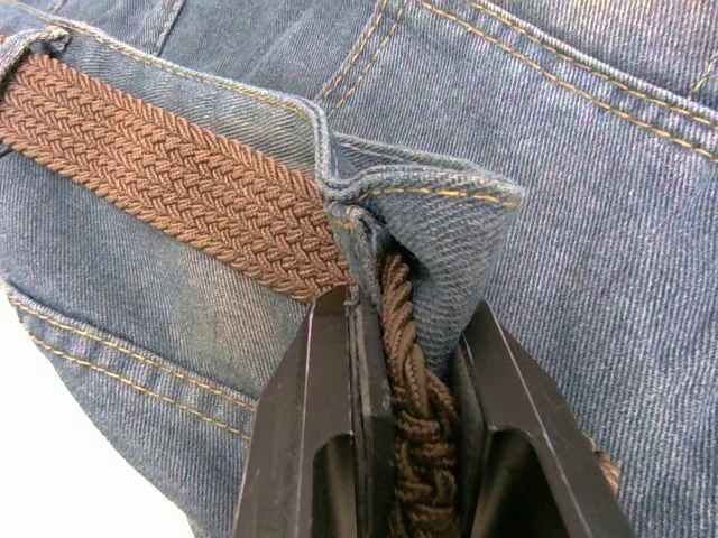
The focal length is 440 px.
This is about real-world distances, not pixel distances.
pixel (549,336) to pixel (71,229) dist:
125 millimeters
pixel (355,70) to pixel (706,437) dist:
117 millimeters
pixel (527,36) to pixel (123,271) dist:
121 millimeters
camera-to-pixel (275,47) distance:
138 millimeters
